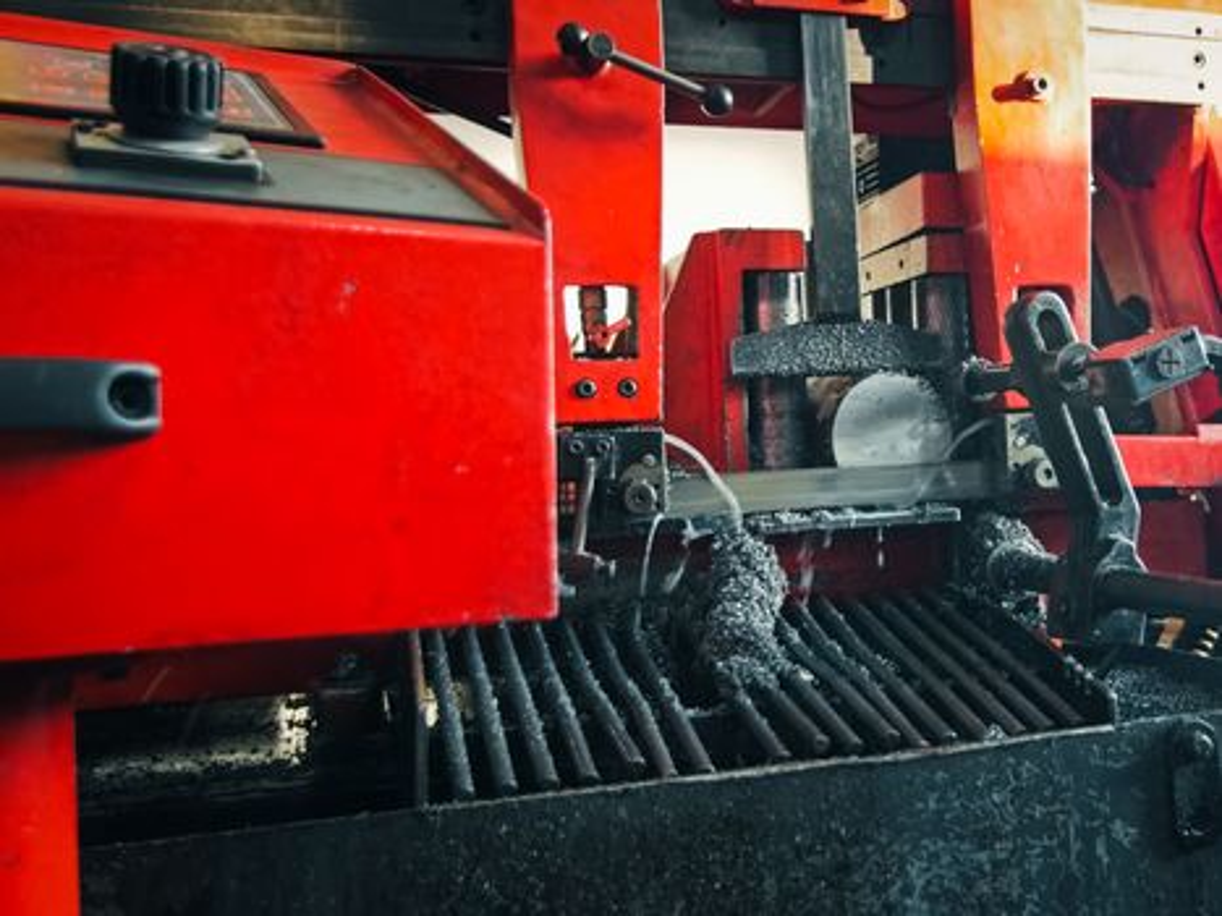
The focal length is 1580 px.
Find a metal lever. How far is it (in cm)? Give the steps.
Pixel: (608, 53)
Edges: (556, 35), (733, 105)
Span in pixels = sqrt((733 - 556)^2 + (105 - 35)^2) = 190 px
Real span ≈ 14.1 cm
Distance from the camera = focal length * real span / span in pixels = 1580 * 14.1 / 190 = 117.3 cm
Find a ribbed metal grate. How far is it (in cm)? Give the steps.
Pixel: (673, 728)
Edges: (422, 718), (1082, 671)
Span in pixels = sqrt((1082 - 422)^2 + (718 - 671)^2) = 662 px
Real span ≈ 47.5 cm
Distance from the camera = focal length * real span / span in pixels = 1580 * 47.5 / 662 = 113.4 cm
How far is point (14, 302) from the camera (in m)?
0.714
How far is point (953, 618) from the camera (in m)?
1.267
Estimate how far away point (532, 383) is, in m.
0.771
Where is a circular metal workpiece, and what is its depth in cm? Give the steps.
Pixel: (890, 422)
Edges: (833, 430), (948, 417)
Span in pixels = sqrt((948 - 833)^2 + (430 - 417)^2) = 116 px
Real span ≈ 9.7 cm
Distance from the camera = focal length * real span / span in pixels = 1580 * 9.7 / 116 = 132.1 cm
